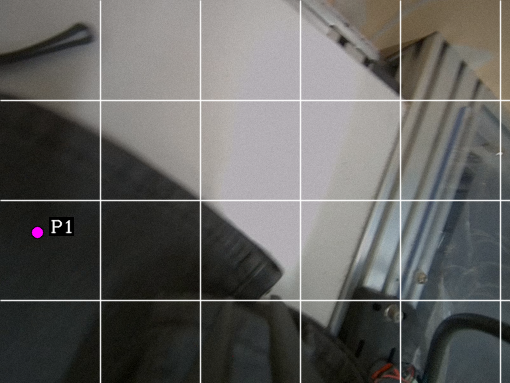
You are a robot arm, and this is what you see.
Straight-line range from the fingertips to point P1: 4.3 in.
